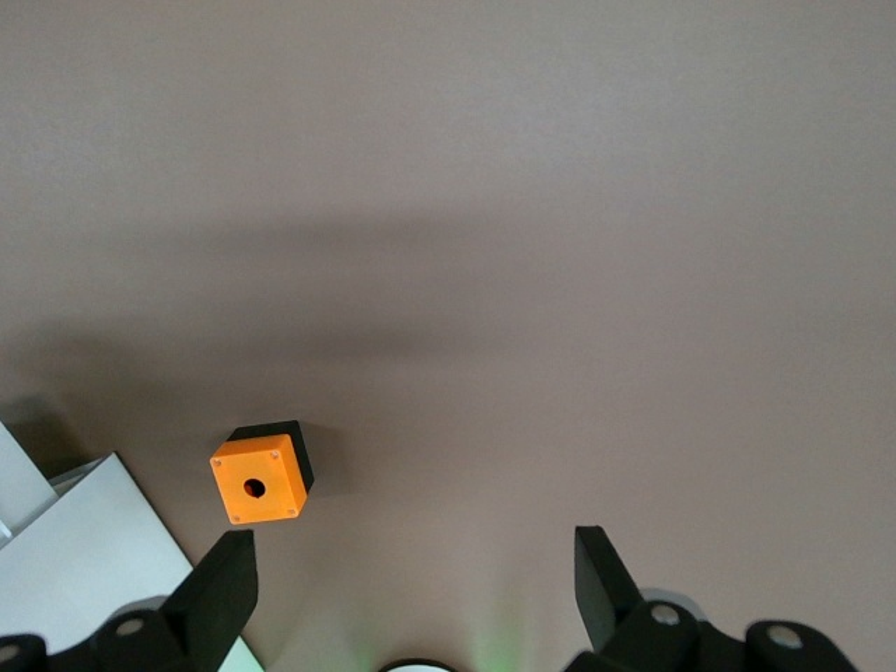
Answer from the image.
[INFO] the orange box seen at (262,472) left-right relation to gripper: left
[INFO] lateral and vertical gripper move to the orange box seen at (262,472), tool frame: 16.9 cm left, then 11.2 cm down
